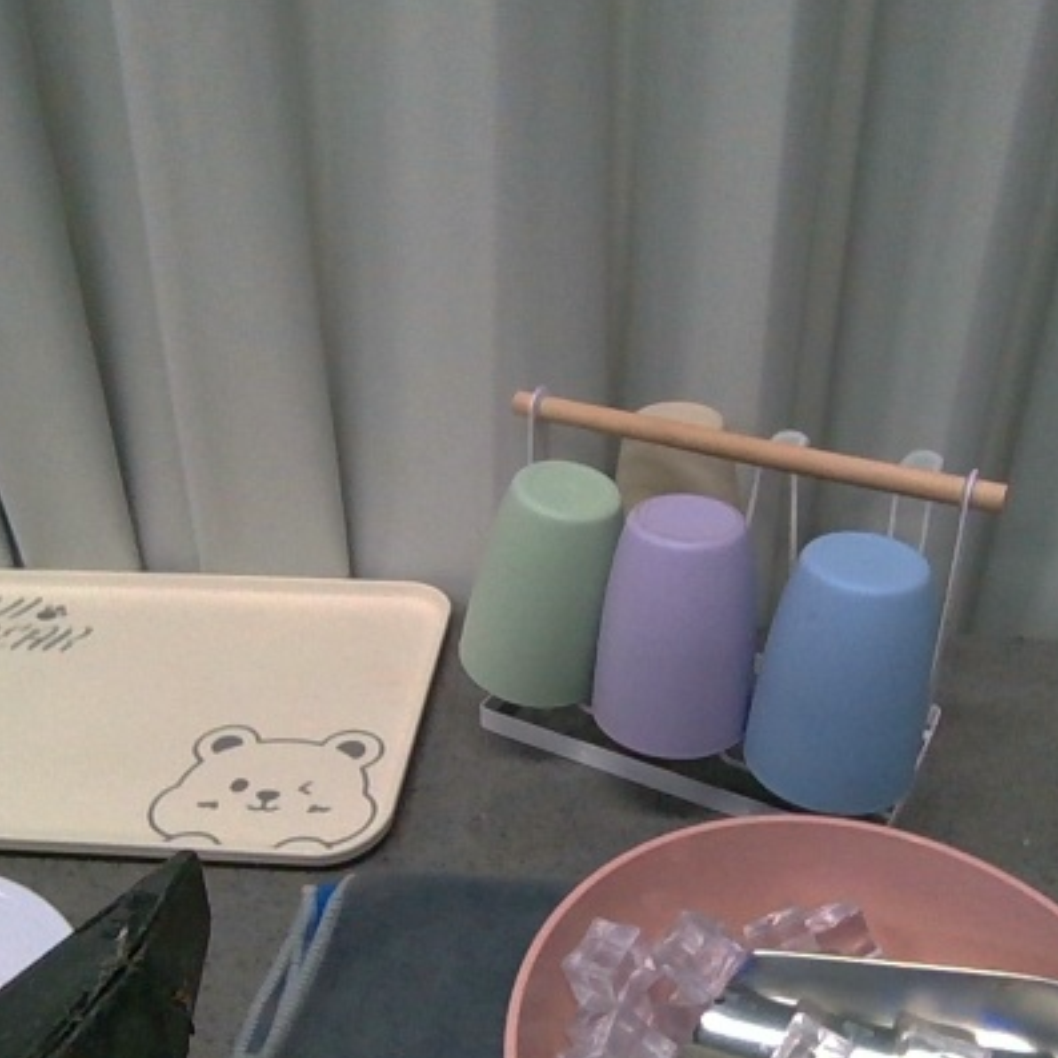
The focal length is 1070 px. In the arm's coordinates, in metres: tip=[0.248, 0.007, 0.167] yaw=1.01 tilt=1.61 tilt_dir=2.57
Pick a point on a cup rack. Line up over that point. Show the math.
Cup rack: pixel (747, 451)
Where the gripper would land: below the image
Offset right in the image ≈ 0.094 m
Offset up in the image ≈ 0.429 m
Image right, in the arm's axes = (cos(yaw), sin(yaw)) = (cos(1.01), sin(1.01)) = (0.532, 0.847)
Image up, in the arm's axes = (-sin(yaw), cos(yaw)) = (-0.847, 0.532)
Move = offset right * image right + offset up * image up = 0.094 * (0.532, 0.847) + 0.429 * (-0.847, 0.532) = (-0.313, 0.308) m
Goal = tip + move = (0.248, 0.007) + (-0.313, 0.308) = (-0.065, 0.315) m
Length of the move = sqrt((-0.313)^2 + 0.308^2) = 0.439 m
Lined up to begin with (within 0.02 m)? 0.439 >= 0.02, so no
